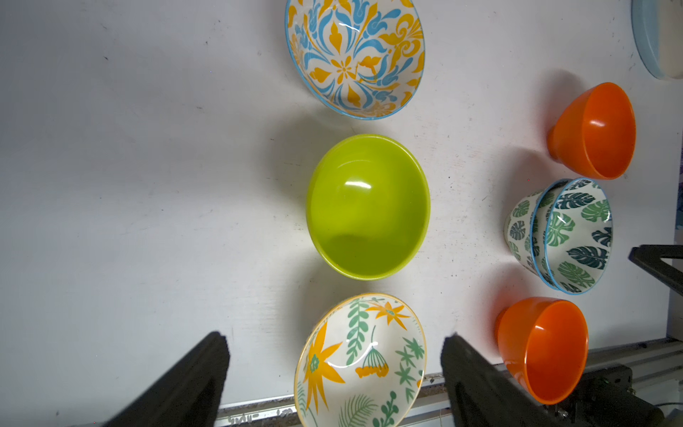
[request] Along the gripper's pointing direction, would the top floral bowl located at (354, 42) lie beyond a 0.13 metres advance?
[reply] yes
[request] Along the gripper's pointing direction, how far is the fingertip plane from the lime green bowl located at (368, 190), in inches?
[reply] 6.3 inches
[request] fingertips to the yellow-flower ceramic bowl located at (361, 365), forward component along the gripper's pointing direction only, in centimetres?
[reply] 9.2 centimetres
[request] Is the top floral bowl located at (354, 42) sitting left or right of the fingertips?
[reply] right
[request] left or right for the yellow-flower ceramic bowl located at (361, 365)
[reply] right
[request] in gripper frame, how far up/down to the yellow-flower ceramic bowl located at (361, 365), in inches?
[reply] down 6.3 inches
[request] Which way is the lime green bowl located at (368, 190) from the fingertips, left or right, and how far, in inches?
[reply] right 1.2 inches
